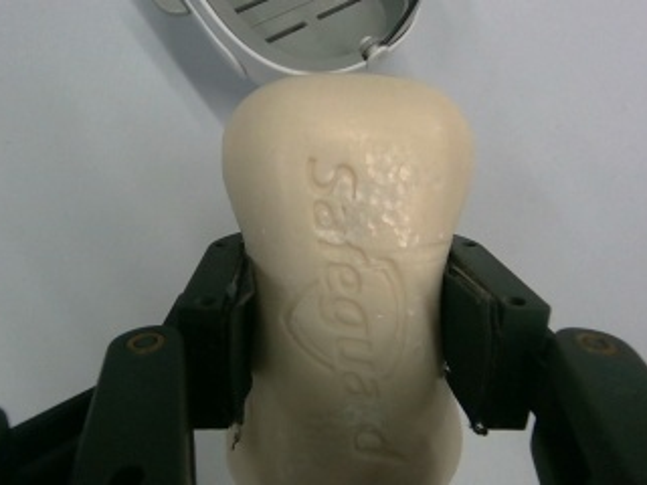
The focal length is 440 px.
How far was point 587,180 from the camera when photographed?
0.217m

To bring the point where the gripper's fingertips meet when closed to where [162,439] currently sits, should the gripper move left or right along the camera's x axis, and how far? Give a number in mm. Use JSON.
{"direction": "left", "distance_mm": 23}

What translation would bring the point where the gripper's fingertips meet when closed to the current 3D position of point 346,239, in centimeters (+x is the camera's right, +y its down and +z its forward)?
(0.0, -0.7, -3.3)

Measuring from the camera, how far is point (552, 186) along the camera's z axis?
215mm

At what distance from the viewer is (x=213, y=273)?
0.083 meters

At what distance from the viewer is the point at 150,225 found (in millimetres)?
194

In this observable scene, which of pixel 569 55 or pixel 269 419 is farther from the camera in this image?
pixel 569 55

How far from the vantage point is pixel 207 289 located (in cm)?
7.6

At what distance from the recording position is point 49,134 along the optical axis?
0.636 ft

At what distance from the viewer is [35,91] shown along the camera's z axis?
0.195 metres

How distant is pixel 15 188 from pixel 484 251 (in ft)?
0.652

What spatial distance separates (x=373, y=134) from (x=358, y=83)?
0.013 meters

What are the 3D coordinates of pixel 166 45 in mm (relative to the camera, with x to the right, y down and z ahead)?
(-74, -93, 203)

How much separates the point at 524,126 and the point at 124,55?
0.194 meters

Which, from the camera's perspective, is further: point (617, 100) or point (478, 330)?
point (617, 100)

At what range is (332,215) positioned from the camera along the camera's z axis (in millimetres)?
79

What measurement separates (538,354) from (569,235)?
0.536ft

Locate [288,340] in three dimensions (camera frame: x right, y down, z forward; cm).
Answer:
(-0.7, 1.8, 8.1)

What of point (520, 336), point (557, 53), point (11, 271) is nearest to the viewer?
point (520, 336)

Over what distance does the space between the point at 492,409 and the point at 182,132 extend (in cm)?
17.4

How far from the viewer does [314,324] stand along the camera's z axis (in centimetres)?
8.0

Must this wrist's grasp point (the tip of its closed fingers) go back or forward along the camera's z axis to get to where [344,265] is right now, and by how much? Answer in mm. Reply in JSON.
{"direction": "back", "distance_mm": 33}

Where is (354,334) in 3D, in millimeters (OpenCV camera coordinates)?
(6, 17, 80)

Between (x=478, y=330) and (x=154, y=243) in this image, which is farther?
(x=154, y=243)

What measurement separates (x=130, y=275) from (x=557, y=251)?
0.197 metres

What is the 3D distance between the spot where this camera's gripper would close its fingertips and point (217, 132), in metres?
0.118

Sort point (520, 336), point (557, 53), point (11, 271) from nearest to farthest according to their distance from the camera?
point (520, 336), point (11, 271), point (557, 53)
